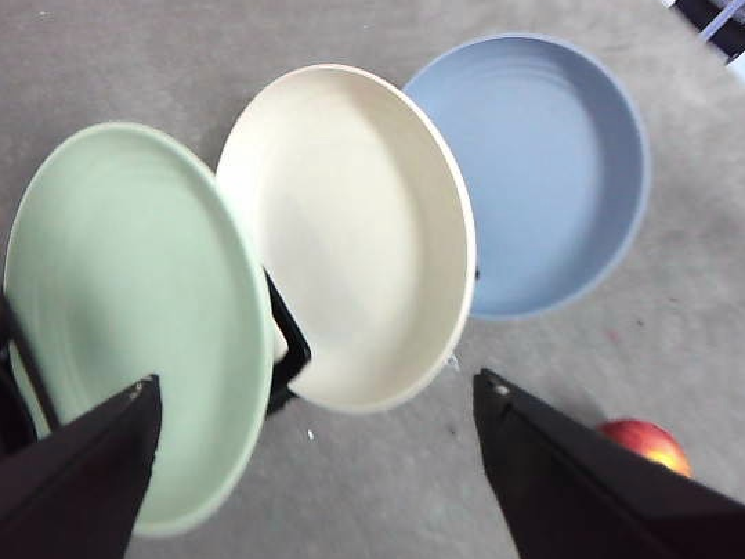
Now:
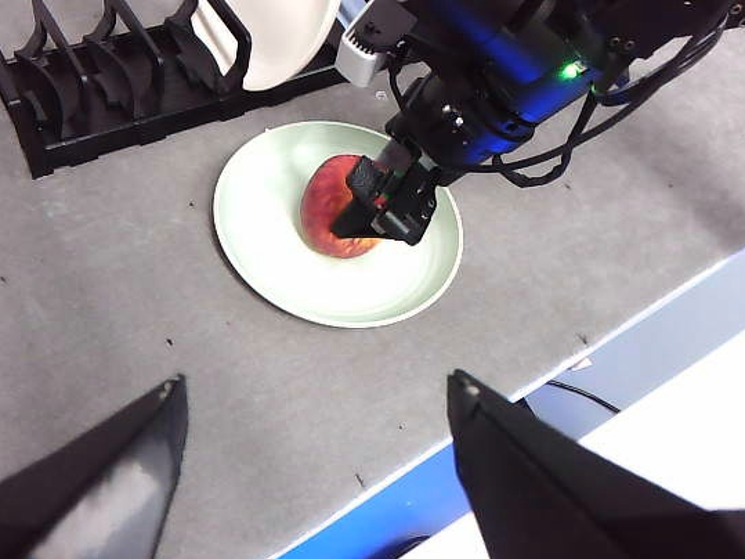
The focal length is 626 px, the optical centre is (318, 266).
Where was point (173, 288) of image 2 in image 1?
out of view
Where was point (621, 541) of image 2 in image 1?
on the gripper
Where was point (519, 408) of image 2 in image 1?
on the gripper
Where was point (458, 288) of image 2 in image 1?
out of view
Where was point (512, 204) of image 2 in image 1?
hidden
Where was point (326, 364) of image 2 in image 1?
out of view
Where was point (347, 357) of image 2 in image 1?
out of view
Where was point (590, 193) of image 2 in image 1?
hidden
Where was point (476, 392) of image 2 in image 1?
on the gripper
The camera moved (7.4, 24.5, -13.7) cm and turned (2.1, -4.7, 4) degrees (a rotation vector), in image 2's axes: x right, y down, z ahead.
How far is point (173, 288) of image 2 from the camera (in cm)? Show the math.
In image 1: out of view, so can't triangulate
Estimated depth ≈ 46.3 cm
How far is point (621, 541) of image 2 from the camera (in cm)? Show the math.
In image 1: it moves with the camera, so can't triangulate
Estimated depth ≈ 7.2 cm
